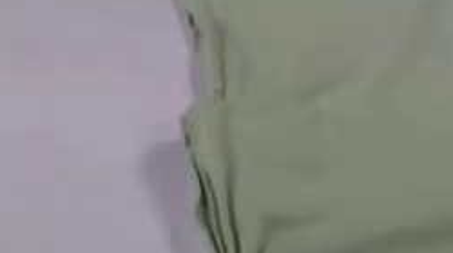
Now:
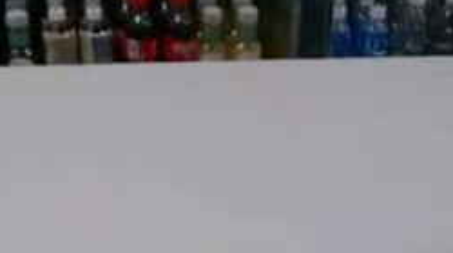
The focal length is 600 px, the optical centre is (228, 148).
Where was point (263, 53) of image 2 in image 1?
out of view
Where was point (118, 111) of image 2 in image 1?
out of view
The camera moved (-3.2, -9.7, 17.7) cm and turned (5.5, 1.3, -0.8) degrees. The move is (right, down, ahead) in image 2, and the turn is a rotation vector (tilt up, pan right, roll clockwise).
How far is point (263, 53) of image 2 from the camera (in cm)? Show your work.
In image 1: out of view, so can't triangulate
Depth ≈ 121.3 cm
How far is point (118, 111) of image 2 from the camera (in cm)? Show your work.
In image 1: out of view, so can't triangulate
Depth ≈ 35.8 cm
